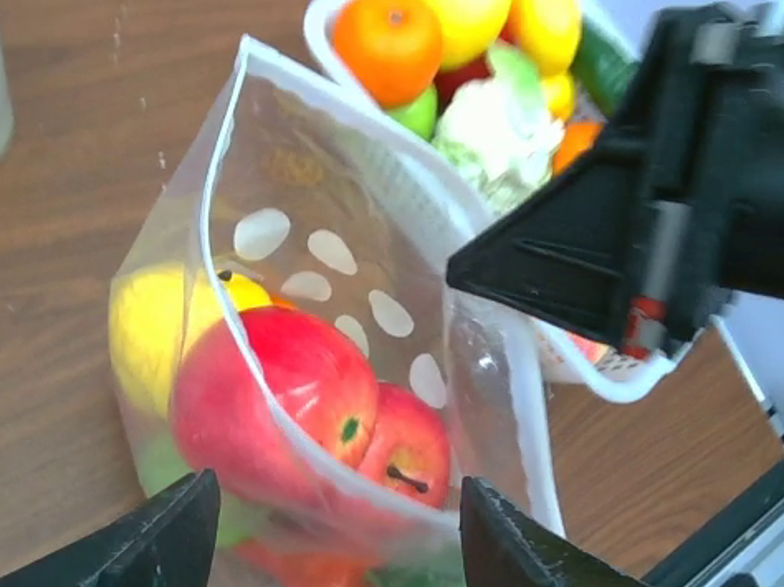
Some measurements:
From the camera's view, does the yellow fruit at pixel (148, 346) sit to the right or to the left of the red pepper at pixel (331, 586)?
left

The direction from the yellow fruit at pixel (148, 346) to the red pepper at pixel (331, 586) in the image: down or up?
down

